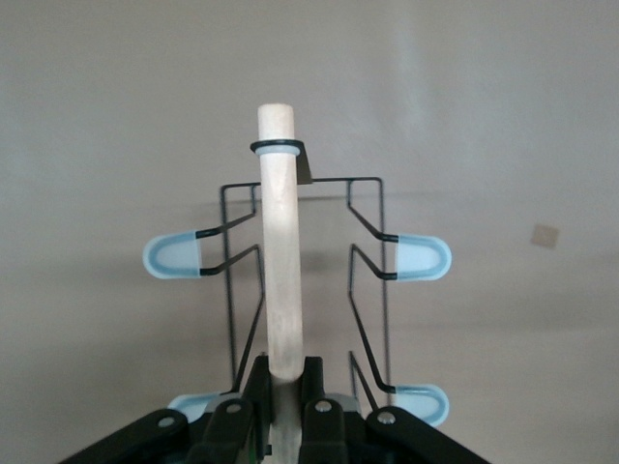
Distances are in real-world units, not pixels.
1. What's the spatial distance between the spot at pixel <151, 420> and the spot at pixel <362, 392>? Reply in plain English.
It comes to 36.1 cm.
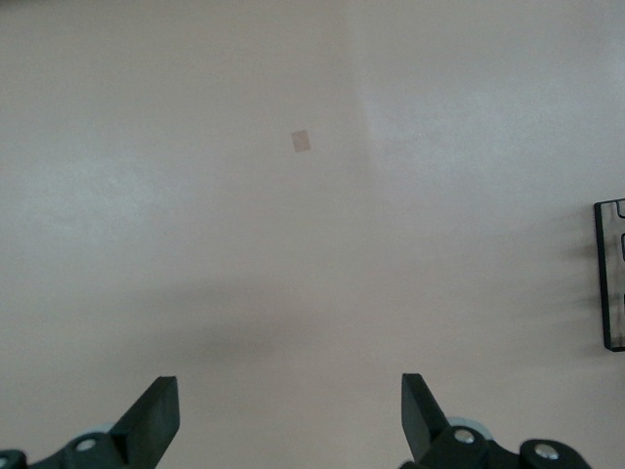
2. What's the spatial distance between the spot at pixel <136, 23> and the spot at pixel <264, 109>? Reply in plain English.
It comes to 22.9 cm.
